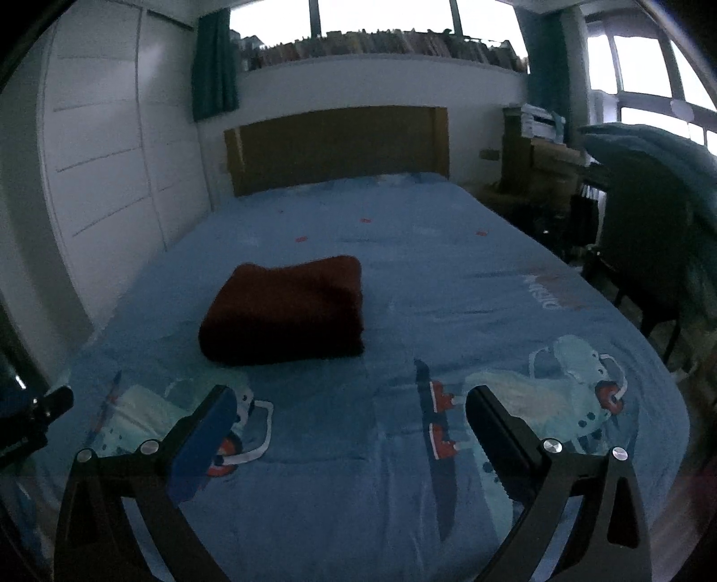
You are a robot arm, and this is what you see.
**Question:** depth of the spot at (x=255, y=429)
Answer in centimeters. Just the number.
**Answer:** 30.3

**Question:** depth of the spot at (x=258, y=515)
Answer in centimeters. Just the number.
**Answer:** 21.1

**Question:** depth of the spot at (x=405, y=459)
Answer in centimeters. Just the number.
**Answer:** 26.1

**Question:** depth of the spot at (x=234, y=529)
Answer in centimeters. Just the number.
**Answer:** 19.4

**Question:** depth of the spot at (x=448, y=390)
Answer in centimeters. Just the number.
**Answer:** 33.0

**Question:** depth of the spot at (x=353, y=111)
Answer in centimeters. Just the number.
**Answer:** 151.4

